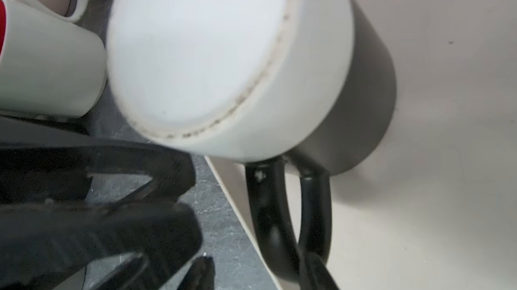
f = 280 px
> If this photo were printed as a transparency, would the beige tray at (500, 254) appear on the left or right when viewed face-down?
left
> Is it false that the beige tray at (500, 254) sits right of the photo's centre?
no
